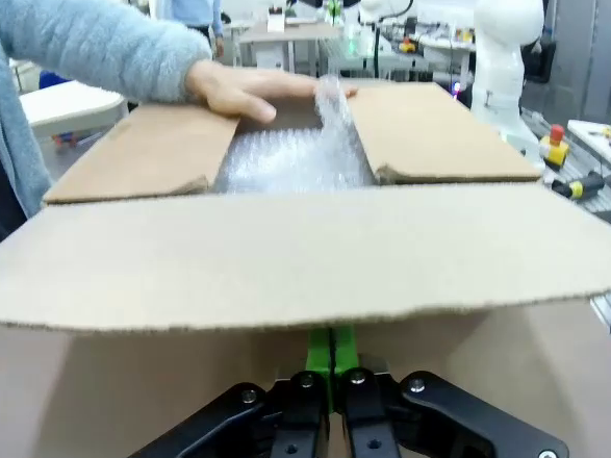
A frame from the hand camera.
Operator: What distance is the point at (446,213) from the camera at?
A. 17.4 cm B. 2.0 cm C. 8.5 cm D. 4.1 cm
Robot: A.
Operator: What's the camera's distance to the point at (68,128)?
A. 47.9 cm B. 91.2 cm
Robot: B.
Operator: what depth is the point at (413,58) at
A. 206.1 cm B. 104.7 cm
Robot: A.
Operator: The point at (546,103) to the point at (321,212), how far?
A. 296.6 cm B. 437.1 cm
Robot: B.
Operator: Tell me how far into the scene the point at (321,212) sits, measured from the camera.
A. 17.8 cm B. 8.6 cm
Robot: A.
